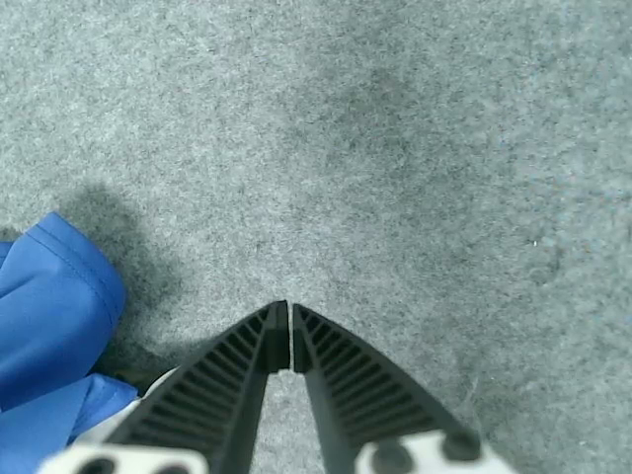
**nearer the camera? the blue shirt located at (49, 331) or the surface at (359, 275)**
blue shirt located at (49, 331)

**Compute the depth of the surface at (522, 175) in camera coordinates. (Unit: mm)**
248

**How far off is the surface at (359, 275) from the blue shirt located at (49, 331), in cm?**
16.1

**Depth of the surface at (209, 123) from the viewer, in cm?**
26.9

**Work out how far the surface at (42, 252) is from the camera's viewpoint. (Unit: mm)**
229

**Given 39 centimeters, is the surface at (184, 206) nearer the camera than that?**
yes

